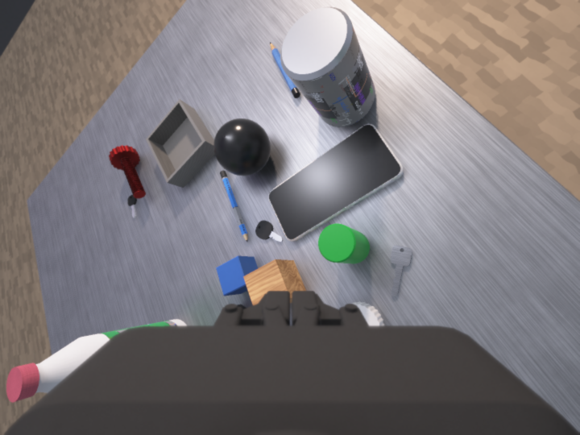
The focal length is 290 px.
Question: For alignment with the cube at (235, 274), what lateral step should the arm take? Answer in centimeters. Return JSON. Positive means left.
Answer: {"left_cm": 6.8}

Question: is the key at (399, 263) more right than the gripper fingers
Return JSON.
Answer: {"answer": true}

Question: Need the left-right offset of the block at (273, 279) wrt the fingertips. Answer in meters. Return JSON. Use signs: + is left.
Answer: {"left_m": 0.019}

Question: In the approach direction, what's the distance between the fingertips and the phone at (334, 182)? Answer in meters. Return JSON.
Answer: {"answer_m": 0.228}

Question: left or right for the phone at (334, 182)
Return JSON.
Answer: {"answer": "right"}

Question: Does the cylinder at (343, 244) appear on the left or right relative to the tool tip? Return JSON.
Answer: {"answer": "right"}

